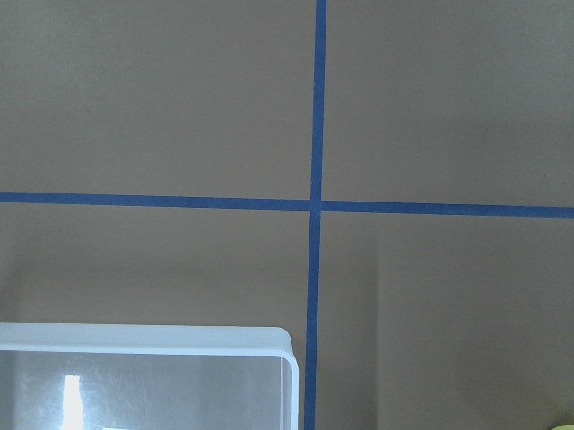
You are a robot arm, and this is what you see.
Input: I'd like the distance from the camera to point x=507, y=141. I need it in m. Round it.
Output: 0.37 m
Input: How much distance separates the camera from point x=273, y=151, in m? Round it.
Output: 0.38 m
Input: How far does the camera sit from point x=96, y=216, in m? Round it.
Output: 0.39 m
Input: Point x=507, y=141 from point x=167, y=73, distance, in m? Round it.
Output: 0.32 m
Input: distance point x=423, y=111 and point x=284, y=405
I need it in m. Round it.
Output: 0.29 m
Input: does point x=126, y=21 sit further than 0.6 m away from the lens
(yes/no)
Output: no
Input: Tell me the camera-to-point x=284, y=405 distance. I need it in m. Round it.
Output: 0.37 m
